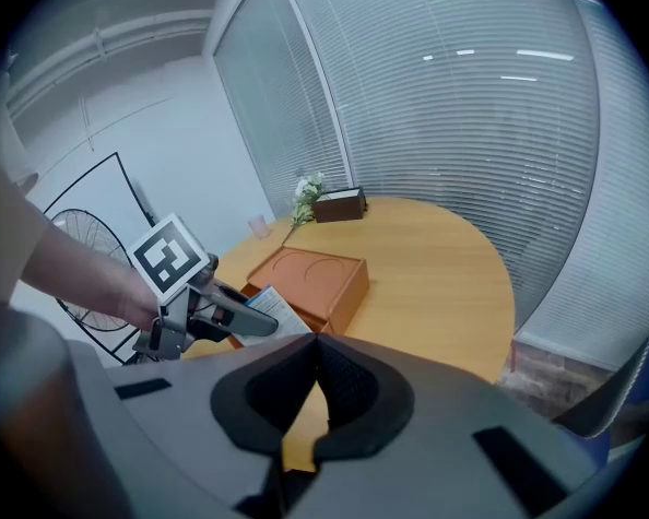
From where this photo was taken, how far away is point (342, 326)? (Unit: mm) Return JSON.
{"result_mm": 282}

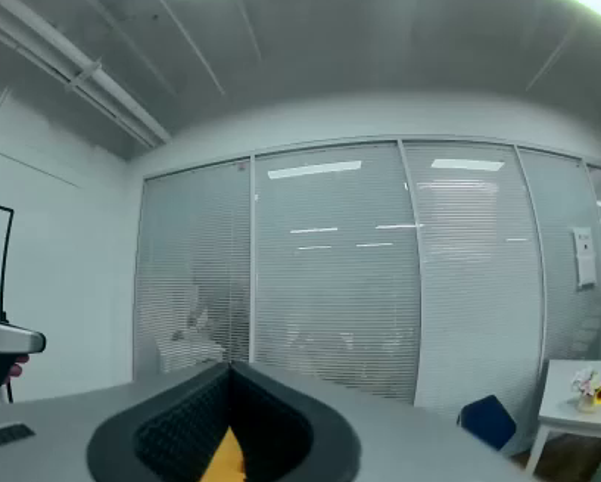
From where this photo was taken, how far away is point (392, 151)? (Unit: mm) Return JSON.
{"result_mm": 1630}

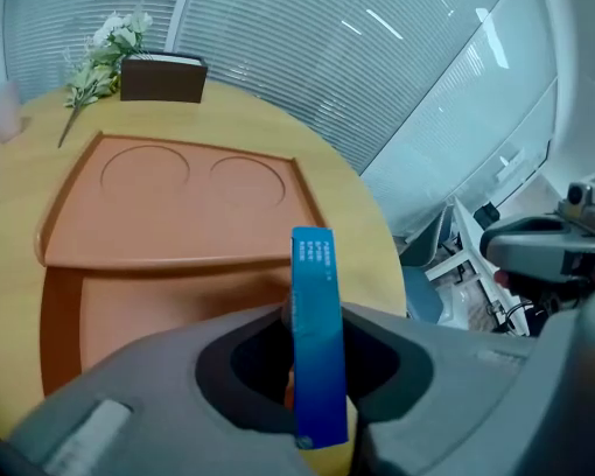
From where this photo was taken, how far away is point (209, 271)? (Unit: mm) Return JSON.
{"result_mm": 165}

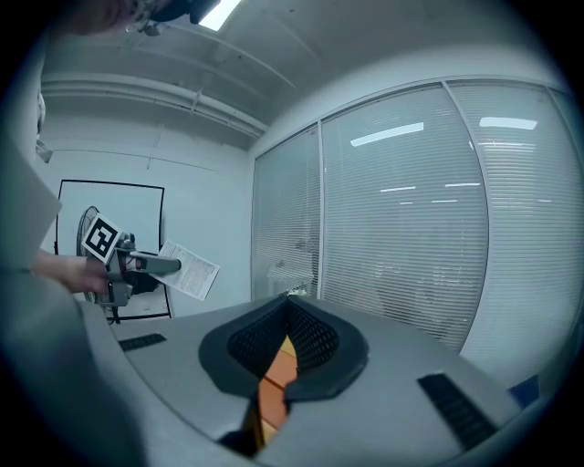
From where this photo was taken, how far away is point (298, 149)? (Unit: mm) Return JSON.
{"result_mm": 1286}

